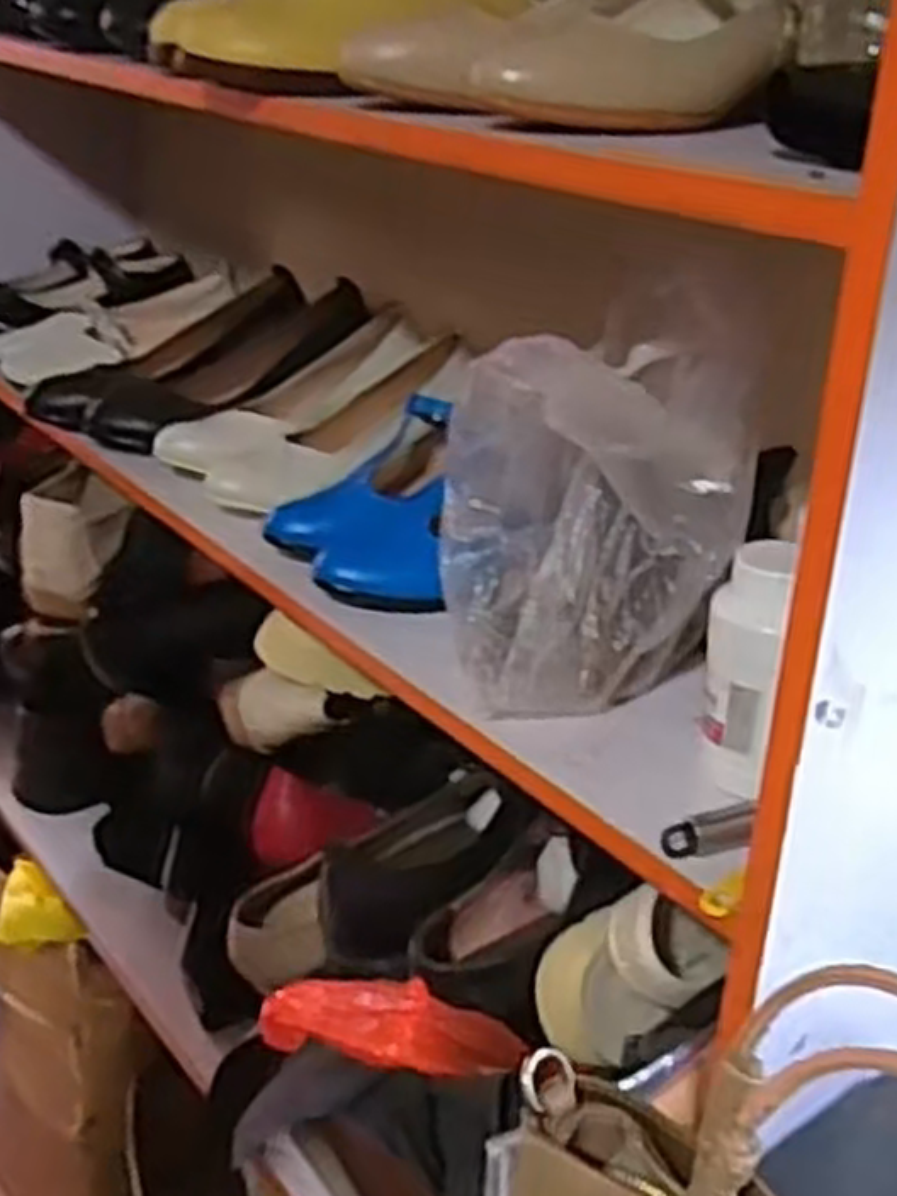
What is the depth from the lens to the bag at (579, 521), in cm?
70.1
